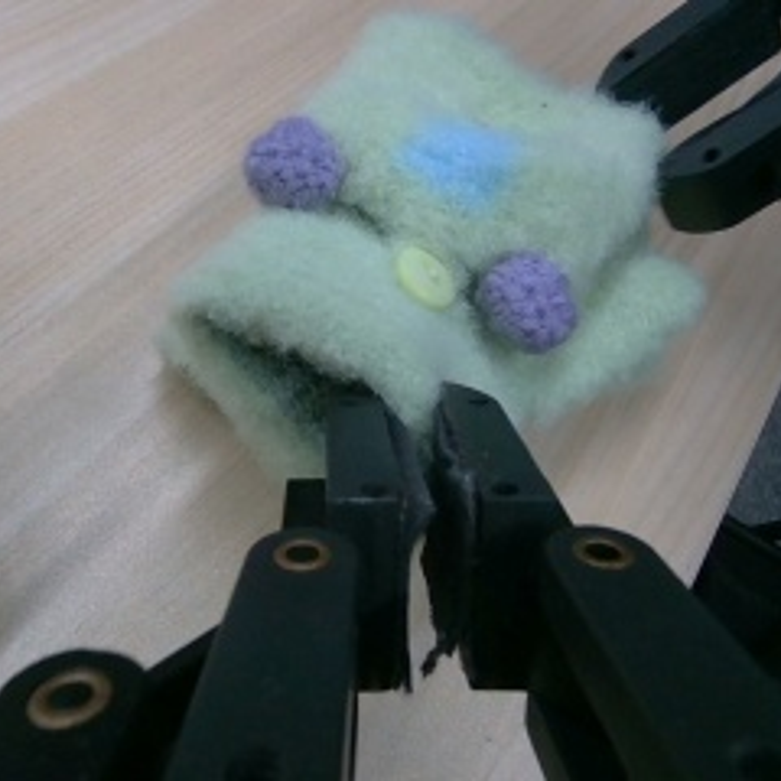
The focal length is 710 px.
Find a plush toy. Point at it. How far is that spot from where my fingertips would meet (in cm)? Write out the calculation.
Where the fingertips would meet: at (411, 437), depth ≈ 11.4 cm
Plush toy: at (440, 261), depth ≈ 10.0 cm
Forward = object depth - fingertip depth = 10.0 - 11.4 = -1.4 cm
Right of the fingertips ≈ 0.3 cm
Down from the fingertips ≈ -2.6 cm
Distance = √(forward² + right² + down²) = √((-1.4)² + 0.3² + (-2.6)²) = 3.0 cm
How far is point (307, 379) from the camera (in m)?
0.10
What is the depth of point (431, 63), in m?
0.12
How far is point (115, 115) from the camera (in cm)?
18.0
